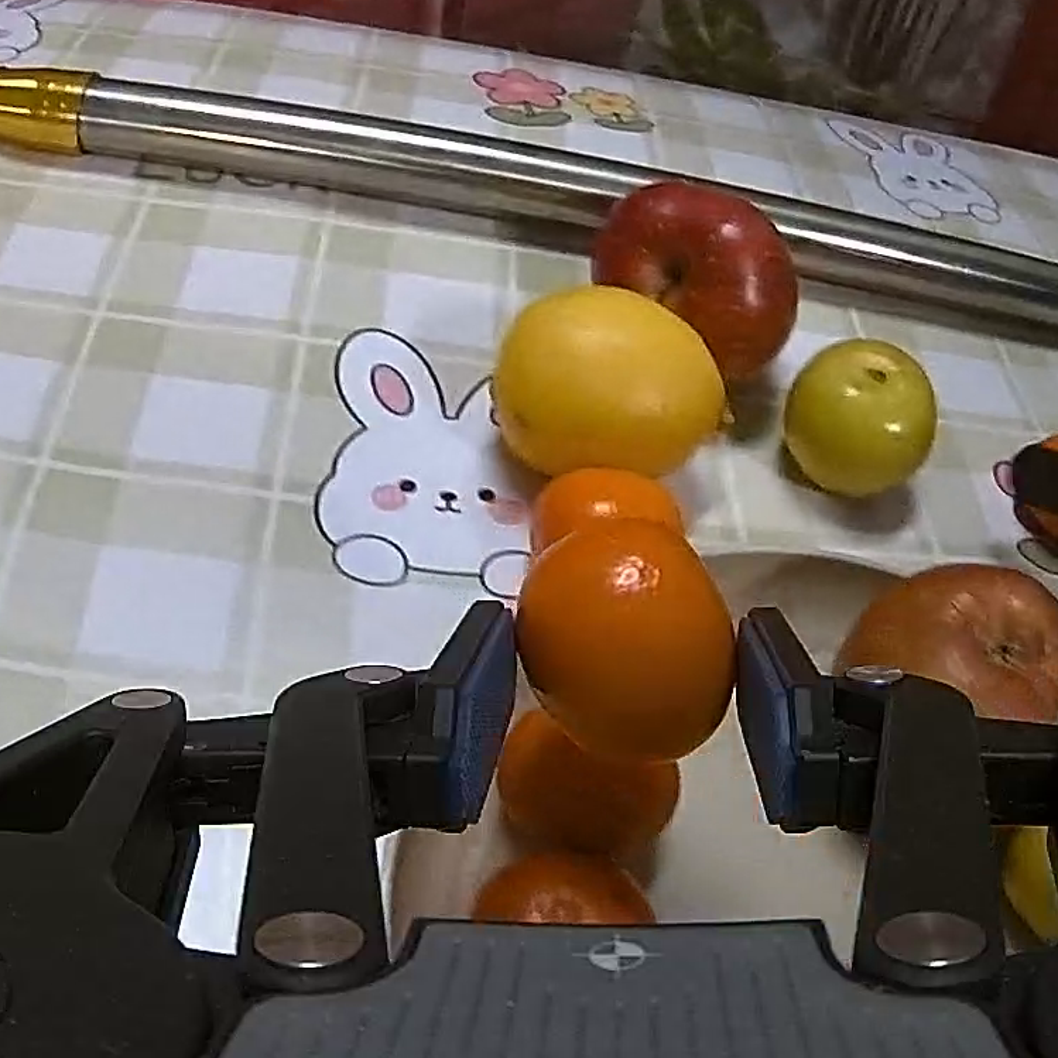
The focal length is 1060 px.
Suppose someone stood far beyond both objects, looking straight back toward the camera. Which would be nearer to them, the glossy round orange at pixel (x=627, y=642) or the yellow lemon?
the yellow lemon
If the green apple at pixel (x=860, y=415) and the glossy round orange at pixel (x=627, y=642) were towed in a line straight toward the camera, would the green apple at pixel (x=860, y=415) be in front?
no
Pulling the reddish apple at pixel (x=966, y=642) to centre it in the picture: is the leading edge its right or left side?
left
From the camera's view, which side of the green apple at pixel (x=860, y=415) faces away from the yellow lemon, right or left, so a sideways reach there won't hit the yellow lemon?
right
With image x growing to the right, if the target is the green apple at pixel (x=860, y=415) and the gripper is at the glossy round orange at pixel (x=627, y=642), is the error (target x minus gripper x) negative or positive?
positive
